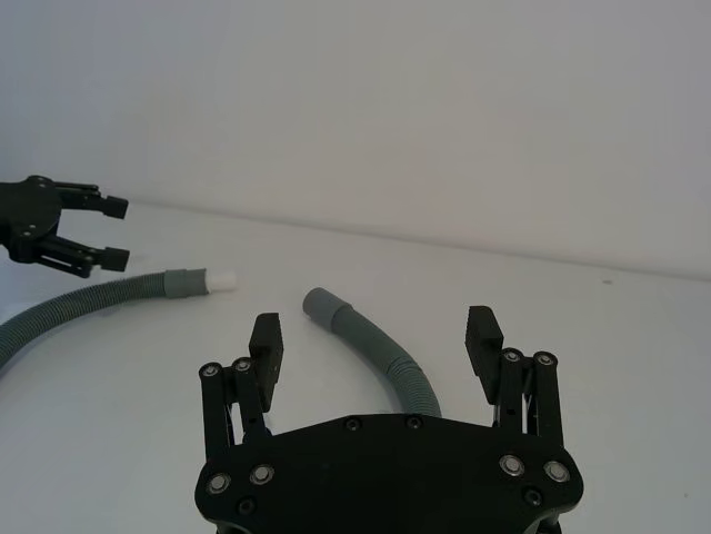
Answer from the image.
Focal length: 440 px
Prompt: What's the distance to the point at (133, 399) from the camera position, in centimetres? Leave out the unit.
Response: 28.3

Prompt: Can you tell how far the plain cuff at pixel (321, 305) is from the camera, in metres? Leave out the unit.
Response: 0.356

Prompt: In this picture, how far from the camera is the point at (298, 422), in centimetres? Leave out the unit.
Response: 28.0

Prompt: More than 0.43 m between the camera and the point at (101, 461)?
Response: No

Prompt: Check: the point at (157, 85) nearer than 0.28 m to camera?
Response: No

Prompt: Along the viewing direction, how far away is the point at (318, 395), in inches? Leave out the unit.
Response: 11.7

